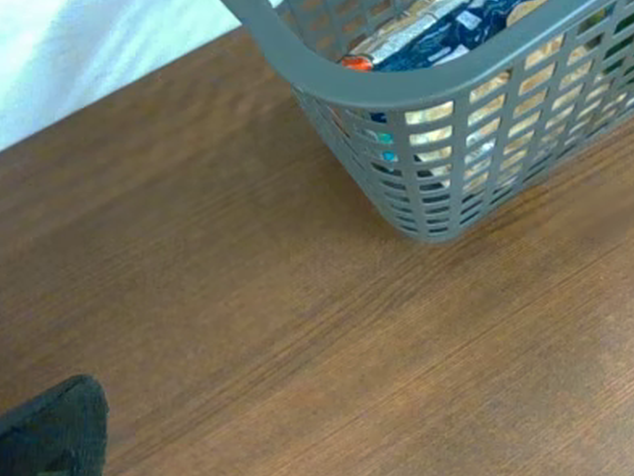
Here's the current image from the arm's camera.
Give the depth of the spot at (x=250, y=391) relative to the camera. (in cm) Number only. 46.4
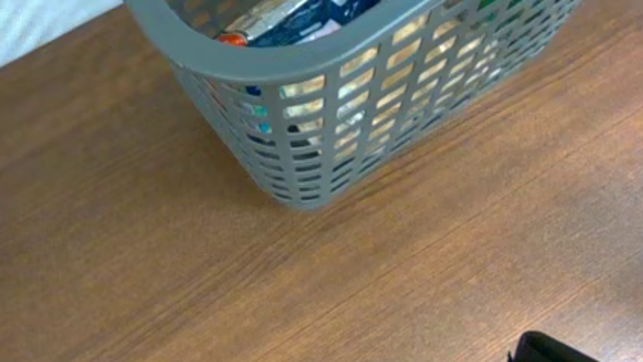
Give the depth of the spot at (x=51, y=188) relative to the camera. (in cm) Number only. 50.4
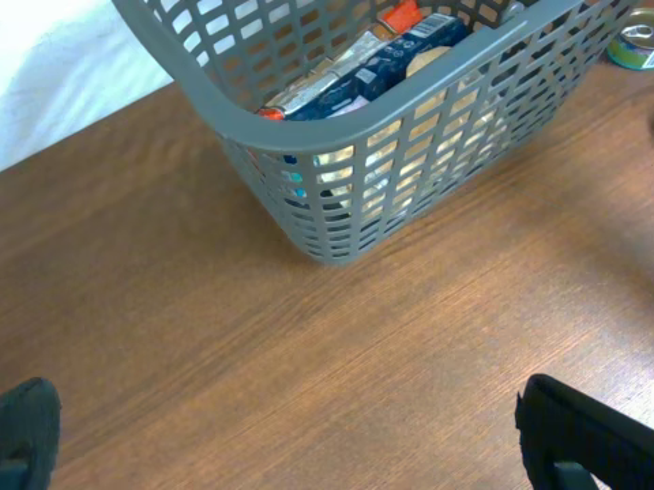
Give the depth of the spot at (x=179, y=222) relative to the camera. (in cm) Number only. 52.7
